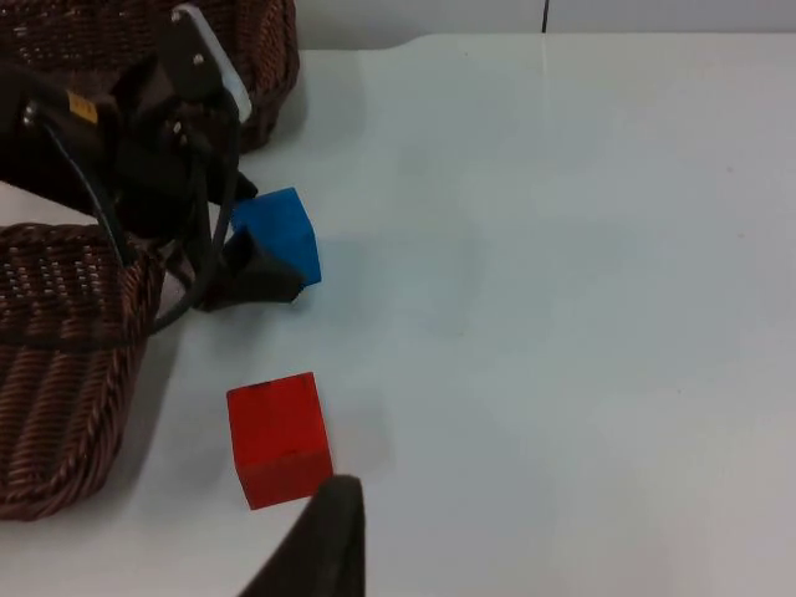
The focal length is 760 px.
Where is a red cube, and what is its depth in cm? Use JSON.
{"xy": [280, 438], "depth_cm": 39.0}
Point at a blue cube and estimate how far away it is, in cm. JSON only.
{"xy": [280, 235], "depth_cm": 48.4}
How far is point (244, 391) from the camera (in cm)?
40.9
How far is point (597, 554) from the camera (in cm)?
39.5
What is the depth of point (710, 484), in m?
0.42
